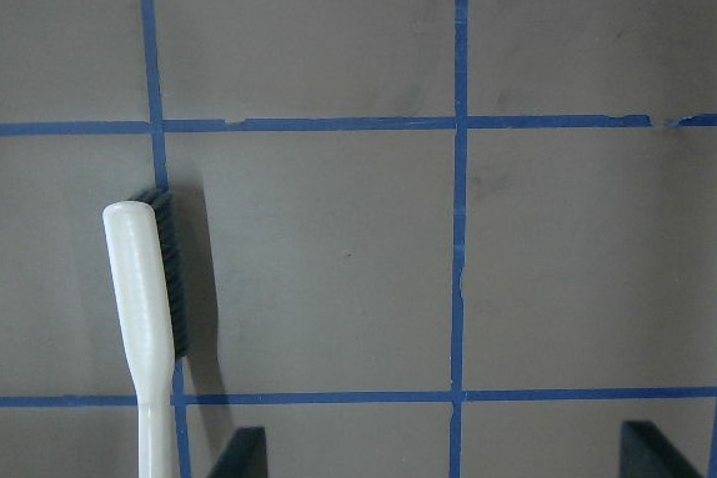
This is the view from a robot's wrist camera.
Would the brush at (140, 230) remain out ahead of the end effector after it moves 100 millimeters forward? Return a boolean. -> true
Left/right offset of the brush at (140, 230) with respect to the end effector (millimeters)? -> left by 201 millimeters
From the hand camera, give the brush at (140, 230)'s vertical offset from the gripper centerline. Give it in millimeters. -> up by 32 millimeters
